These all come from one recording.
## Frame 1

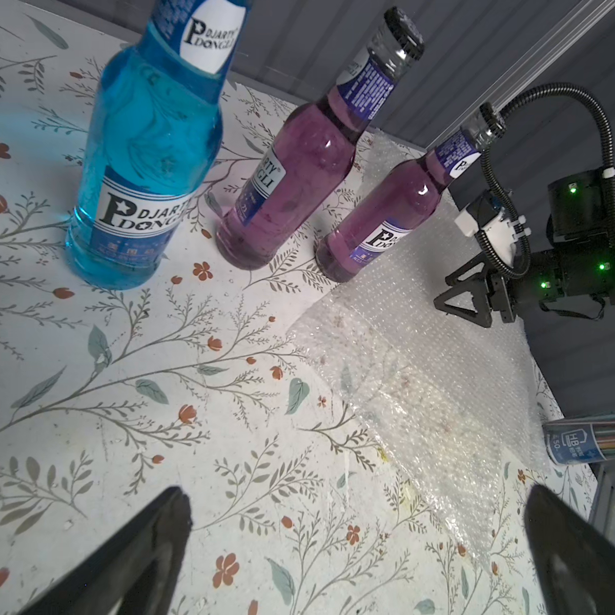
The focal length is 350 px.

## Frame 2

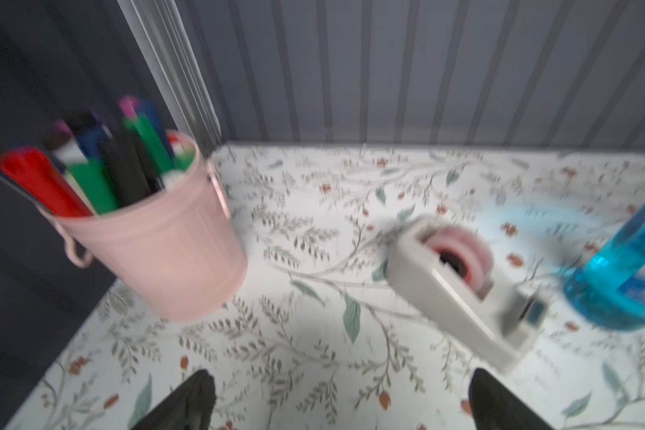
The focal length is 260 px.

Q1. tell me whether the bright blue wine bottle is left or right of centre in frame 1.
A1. left

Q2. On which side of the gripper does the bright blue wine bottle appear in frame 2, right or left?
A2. right

